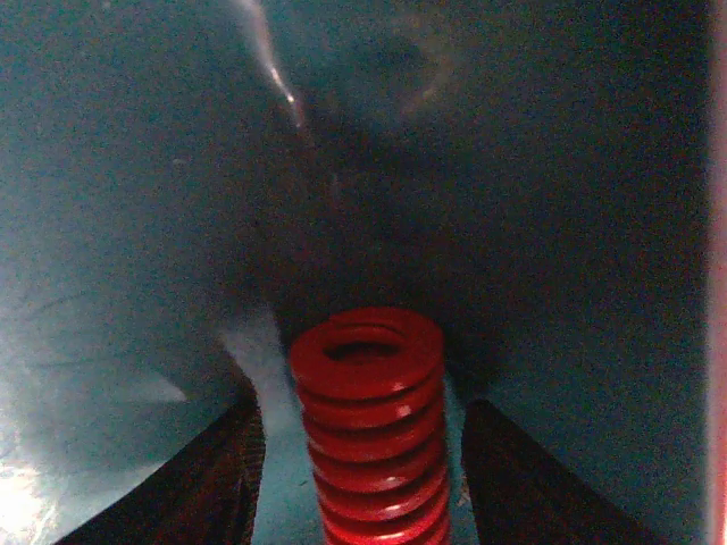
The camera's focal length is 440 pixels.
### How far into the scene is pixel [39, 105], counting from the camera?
approx. 64 millimetres

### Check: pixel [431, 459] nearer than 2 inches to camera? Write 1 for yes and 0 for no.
0

